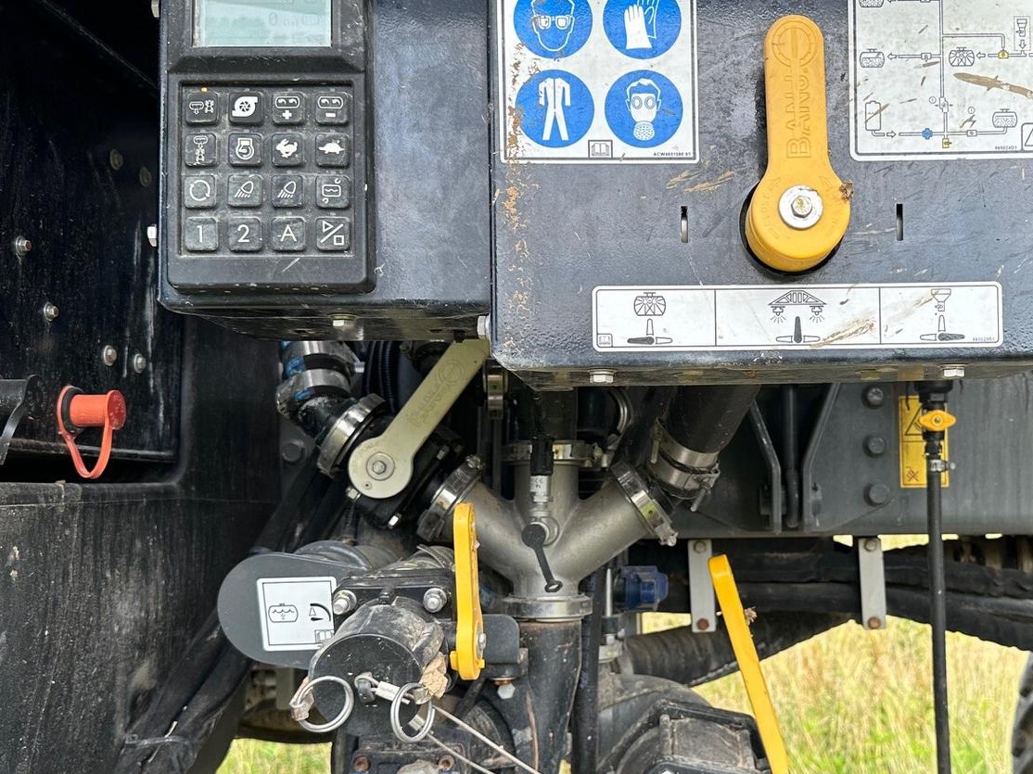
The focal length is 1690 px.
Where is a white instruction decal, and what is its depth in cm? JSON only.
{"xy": [797, 315], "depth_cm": 93.5}
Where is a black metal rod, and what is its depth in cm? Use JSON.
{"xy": [940, 663], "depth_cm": 120.4}
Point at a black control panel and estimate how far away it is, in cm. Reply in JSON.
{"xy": [267, 133], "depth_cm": 94.1}
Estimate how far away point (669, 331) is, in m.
0.933
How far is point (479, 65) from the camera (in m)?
0.969
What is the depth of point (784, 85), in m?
0.936
